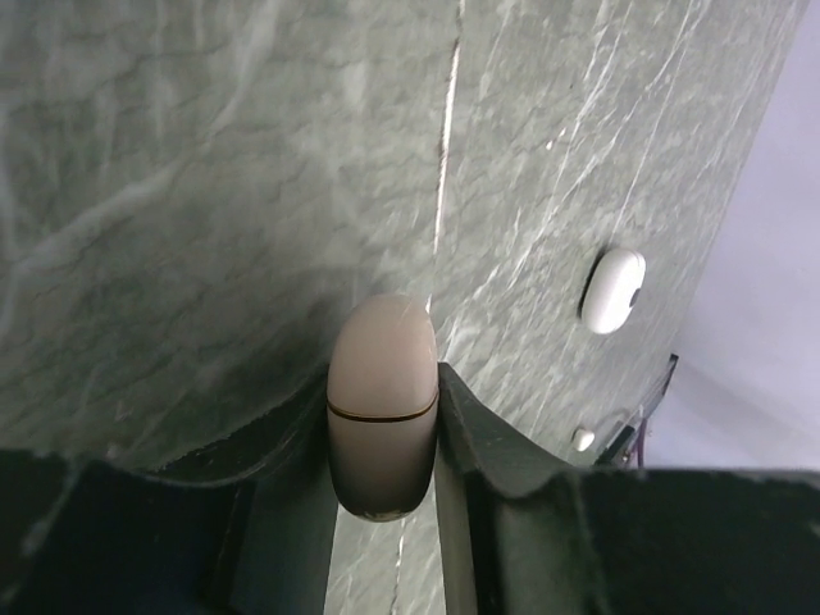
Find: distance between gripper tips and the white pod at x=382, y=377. Roughly 0.058 metres.
